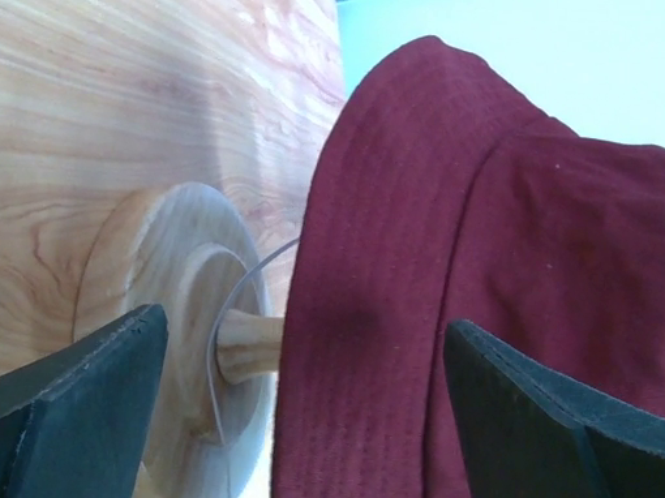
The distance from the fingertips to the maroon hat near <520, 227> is 0.08 m.
